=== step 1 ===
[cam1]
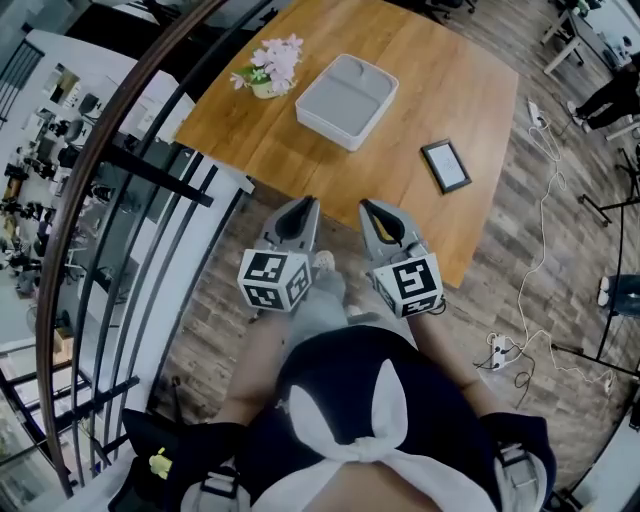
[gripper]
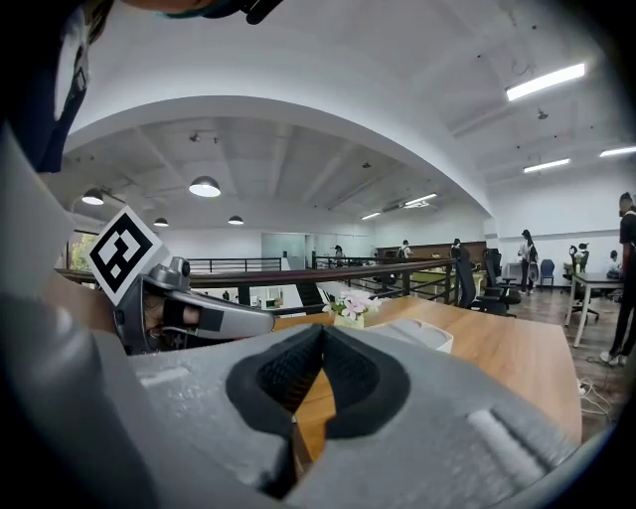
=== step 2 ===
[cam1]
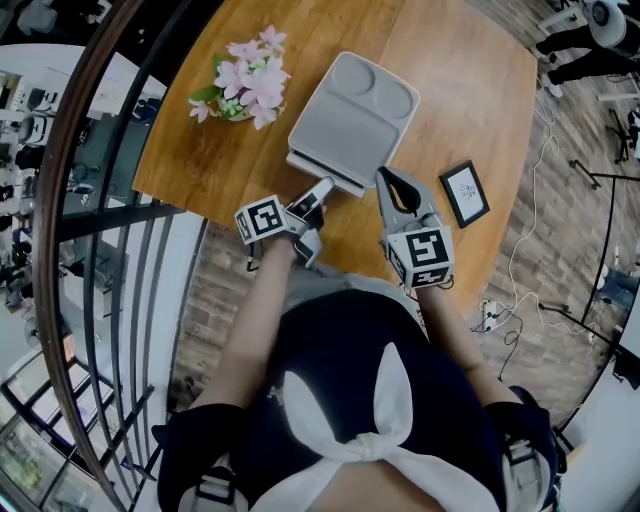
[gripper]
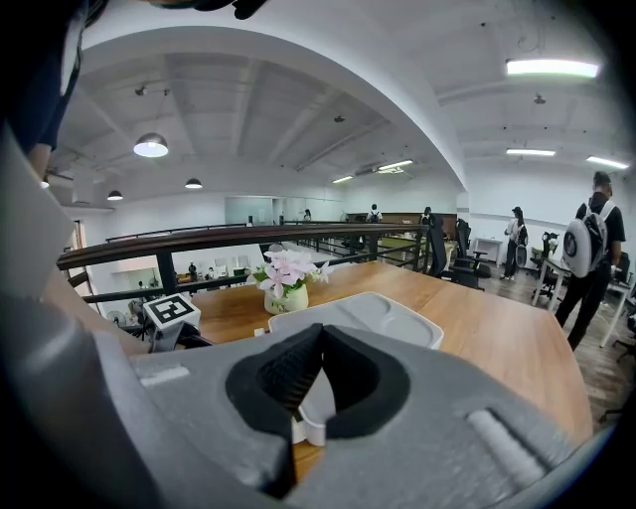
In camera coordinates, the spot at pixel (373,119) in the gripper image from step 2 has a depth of 2.69 m.
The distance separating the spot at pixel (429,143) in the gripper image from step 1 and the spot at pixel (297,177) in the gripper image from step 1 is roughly 3.44 m.
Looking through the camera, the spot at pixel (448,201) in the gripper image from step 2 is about 3.80 m away.
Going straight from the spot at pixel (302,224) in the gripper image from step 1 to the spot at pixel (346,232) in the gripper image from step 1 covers 1.83 m.
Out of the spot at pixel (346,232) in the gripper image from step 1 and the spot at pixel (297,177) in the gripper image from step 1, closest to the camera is the spot at pixel (297,177) in the gripper image from step 1.
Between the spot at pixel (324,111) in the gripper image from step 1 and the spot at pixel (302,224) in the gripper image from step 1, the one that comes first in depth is the spot at pixel (324,111) in the gripper image from step 1.
